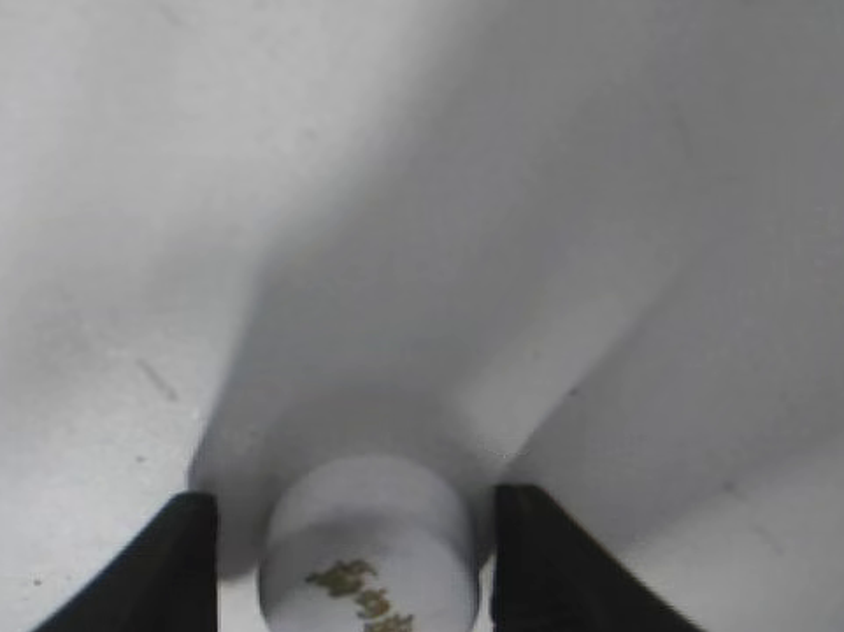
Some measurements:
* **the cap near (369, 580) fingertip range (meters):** 0.019
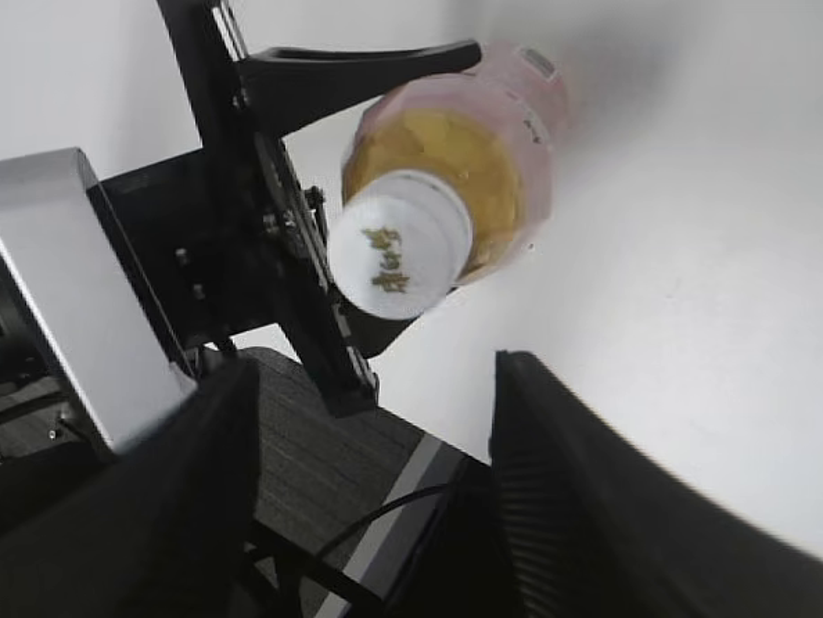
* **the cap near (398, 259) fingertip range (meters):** 0.053
